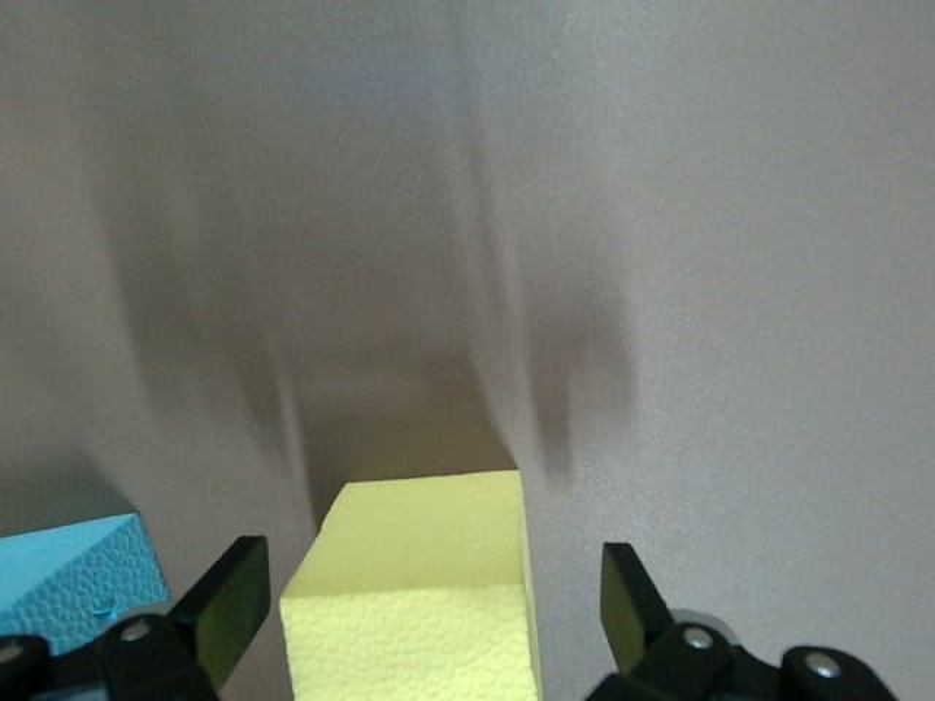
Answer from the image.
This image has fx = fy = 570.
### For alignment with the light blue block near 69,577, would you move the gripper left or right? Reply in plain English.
To grasp the light blue block near 69,577, the jaws have to slide left.

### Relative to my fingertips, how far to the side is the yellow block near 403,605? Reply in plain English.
Lining my fingers up with the yellow block near 403,605 takes a sideways move of 4 millimetres left.

